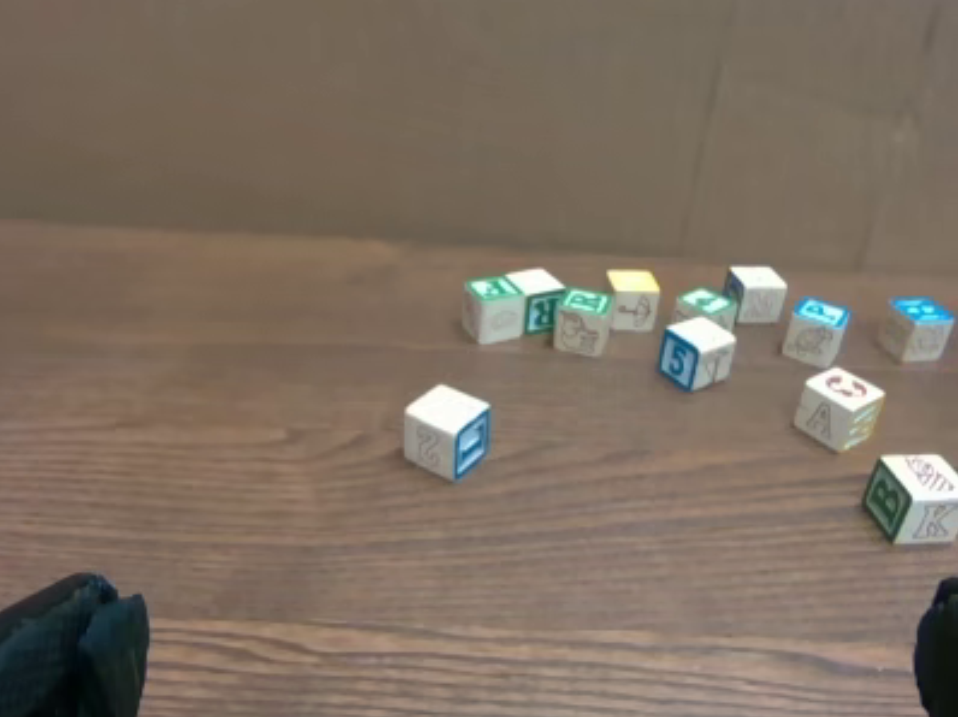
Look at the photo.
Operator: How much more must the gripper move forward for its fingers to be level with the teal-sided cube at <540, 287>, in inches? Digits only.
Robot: 15
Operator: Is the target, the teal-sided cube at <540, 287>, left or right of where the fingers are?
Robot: right
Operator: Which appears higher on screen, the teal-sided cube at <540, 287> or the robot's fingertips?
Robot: the teal-sided cube at <540, 287>
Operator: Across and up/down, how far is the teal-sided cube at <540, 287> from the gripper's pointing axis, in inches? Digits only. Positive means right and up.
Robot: [1, -4]
